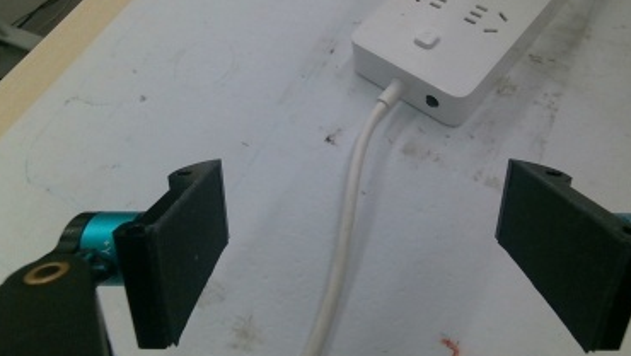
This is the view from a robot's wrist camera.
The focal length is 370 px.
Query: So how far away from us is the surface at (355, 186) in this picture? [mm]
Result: It's roughly 210 mm from the lens.
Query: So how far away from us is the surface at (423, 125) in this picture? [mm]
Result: It's roughly 228 mm from the lens.
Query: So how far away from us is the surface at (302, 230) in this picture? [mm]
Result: It's roughly 211 mm from the lens.
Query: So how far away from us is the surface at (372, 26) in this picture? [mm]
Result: It's roughly 234 mm from the lens.
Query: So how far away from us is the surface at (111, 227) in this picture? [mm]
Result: It's roughly 80 mm from the lens.
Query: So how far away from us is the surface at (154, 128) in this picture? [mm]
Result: It's roughly 271 mm from the lens.
